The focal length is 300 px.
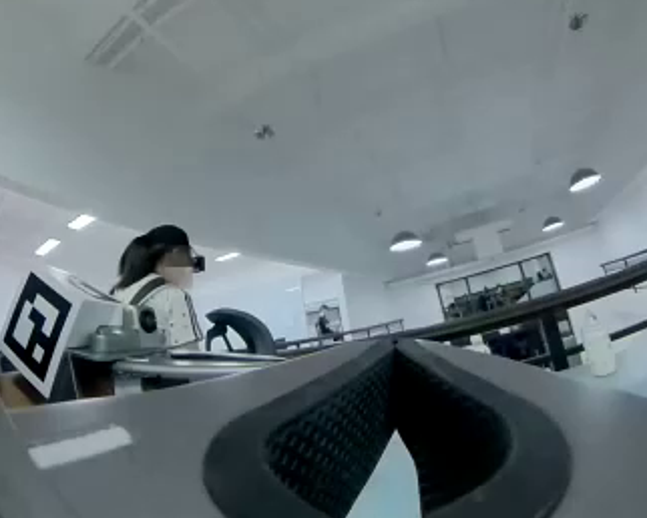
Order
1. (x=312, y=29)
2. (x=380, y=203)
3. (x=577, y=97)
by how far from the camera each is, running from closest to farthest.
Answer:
(x=312, y=29)
(x=577, y=97)
(x=380, y=203)

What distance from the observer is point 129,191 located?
3118 millimetres

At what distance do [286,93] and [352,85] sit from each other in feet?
2.320

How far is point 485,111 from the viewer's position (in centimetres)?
323.5

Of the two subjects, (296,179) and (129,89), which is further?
(296,179)

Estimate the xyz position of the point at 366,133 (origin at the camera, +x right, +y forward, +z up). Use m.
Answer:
(0.503, 3.547, 1.554)

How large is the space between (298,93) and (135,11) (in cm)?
169.3

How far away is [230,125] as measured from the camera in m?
3.193

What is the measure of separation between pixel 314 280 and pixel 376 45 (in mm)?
4446

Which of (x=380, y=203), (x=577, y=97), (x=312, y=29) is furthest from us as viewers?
(x=380, y=203)

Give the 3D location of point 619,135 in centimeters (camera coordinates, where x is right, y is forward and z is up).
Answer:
(463.1, 308.6, 174.4)

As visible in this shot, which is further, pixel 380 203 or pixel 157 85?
pixel 380 203

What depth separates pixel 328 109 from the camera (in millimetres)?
3138

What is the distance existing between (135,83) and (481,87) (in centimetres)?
370.3

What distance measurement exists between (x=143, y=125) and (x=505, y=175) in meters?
5.525

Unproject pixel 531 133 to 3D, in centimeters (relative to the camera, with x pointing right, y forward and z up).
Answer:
(313.8, 363.7, 182.6)

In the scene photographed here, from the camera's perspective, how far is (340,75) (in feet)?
8.921

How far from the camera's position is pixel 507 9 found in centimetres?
189.2

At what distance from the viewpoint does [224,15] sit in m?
2.007

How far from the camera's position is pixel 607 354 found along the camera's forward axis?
652 millimetres

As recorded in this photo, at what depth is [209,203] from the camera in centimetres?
385.6

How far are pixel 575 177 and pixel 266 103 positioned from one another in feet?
14.291
